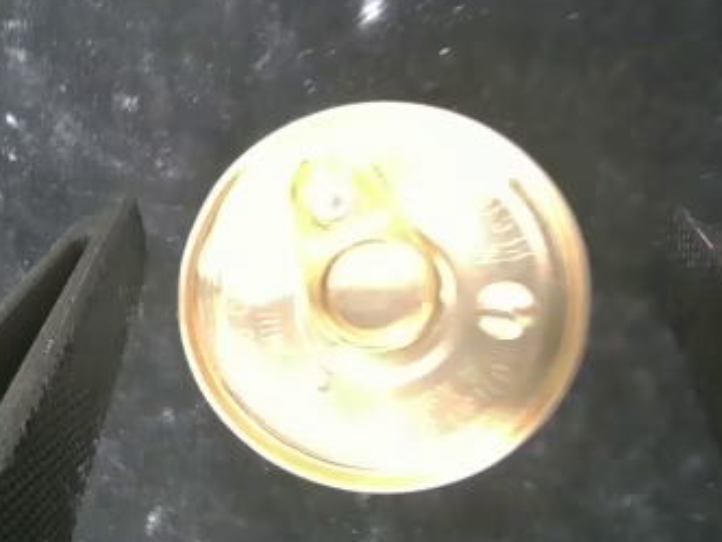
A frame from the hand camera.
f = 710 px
### Where along the depth axis is the surface at x=555, y=412, counting from the camera? Reply in plain English.
Along the camera's viewing axis, the surface at x=555, y=412 is 15.6 cm out.

### Depth-wise, the surface at x=255, y=519 or the surface at x=246, y=399: which comes first? Reply in plain English.
Of the surface at x=255, y=519 and the surface at x=246, y=399, the camera is closer to the surface at x=246, y=399.

### Estimate the real-world distance between the surface at x=255, y=519 and the surface at x=555, y=412. Reply in plain English.
The surface at x=555, y=412 lies at a distance from the surface at x=255, y=519 of about 7.3 cm.

### Taking 34 cm as the threshold, is the surface at x=40, y=125 beyond it from the camera? (yes/no)
No.

### Pick the farther one: the surface at x=216, y=434 or the surface at x=133, y=257. Reply in plain English.
Depth comparison of the surface at x=216, y=434 and the surface at x=133, y=257: the farther is the surface at x=216, y=434.

### What depth would a depth sensor at the camera report for the surface at x=290, y=323? Reply in plain English.
The camera sees the surface at x=290, y=323 at a depth of 11.3 cm.

### For the log: distance between the surface at x=290, y=323 and the surface at x=216, y=434? Reply in plain English.
The real-world distance between the surface at x=290, y=323 and the surface at x=216, y=434 is approximately 5.9 cm.

